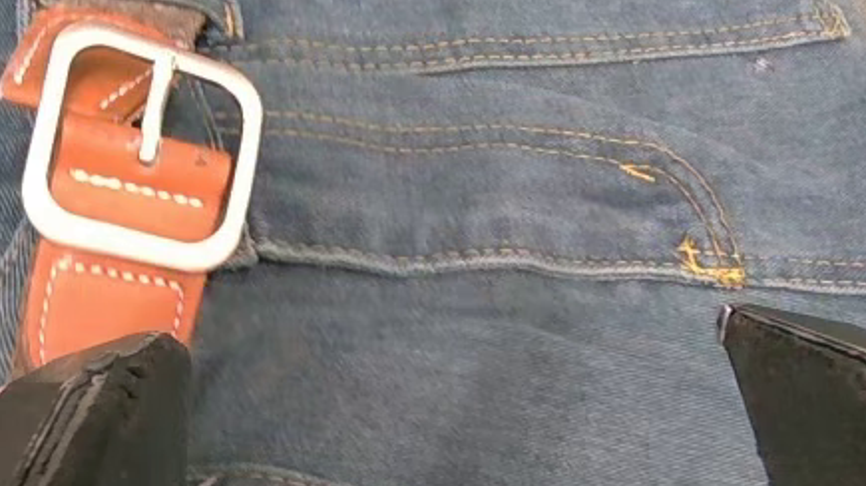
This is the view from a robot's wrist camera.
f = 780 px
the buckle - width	0.04 m
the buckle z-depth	0.12 m
